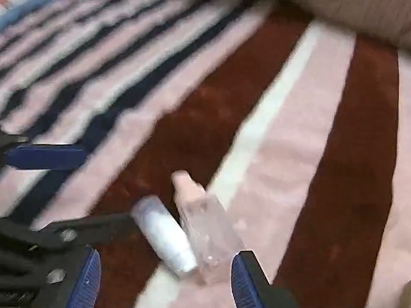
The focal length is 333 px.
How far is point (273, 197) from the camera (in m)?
0.26
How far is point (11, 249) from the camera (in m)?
0.14
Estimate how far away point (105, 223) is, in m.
0.18
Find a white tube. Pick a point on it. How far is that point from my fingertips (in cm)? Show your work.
Where the fingertips would meet: pixel (164, 264), depth ≈ 12.9 cm
White tube: pixel (166, 234), depth ≈ 22.6 cm
Ahead = object depth - fingertip depth = 22.6 - 12.9 = 9.7 cm
Right of the fingertips ≈ 0.3 cm
Down from the fingertips ≈ 0.5 cm
Distance = √(ahead² + right² + down²) = √(9.7² + 0.3² + 0.5²) = 9.7 cm
